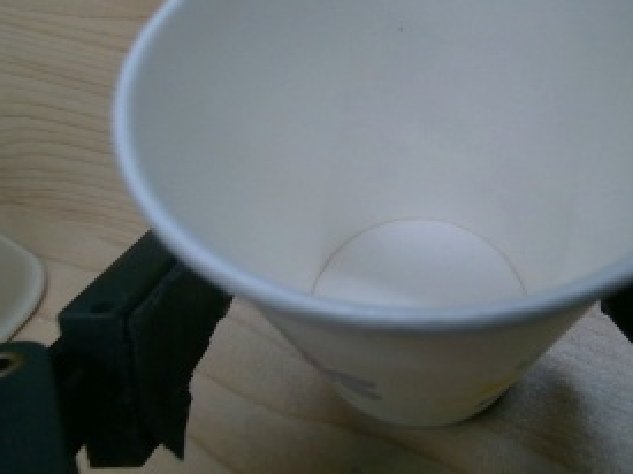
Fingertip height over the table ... 2.5cm
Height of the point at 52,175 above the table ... 0.0cm
